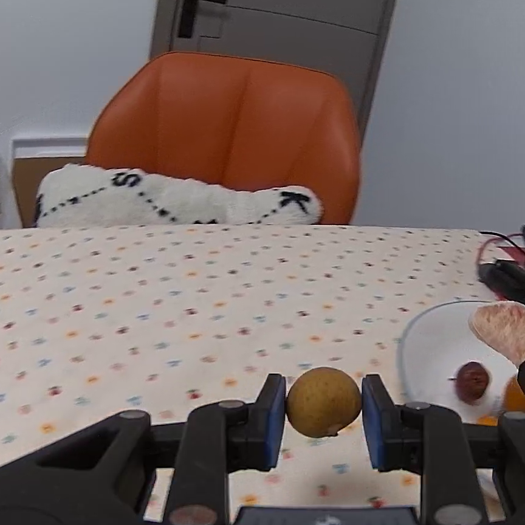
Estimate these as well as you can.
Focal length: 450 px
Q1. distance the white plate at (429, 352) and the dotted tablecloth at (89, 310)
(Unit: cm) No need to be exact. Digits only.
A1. 25

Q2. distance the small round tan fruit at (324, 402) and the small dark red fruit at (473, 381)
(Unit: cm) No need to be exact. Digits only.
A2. 18

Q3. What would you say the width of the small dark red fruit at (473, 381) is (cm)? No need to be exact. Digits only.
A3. 3

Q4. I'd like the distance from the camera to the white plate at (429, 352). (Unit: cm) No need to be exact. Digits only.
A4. 31

